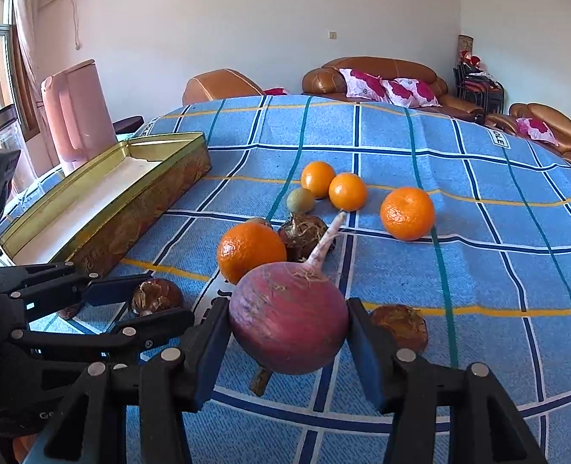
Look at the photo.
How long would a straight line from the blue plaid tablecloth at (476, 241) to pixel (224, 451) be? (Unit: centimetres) My estimate is 25.9 cm.
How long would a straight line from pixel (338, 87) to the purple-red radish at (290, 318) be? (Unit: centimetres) My estimate is 256.7 cm.
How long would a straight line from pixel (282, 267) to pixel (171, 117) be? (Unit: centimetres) My estimate is 45.7 cm.
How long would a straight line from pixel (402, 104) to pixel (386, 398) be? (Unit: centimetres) My estimate is 264.1 cm.
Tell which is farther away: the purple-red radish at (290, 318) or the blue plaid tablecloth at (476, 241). The blue plaid tablecloth, I'd say.
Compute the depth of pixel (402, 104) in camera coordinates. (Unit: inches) The camera is 83.1 in from pixel (402, 104).
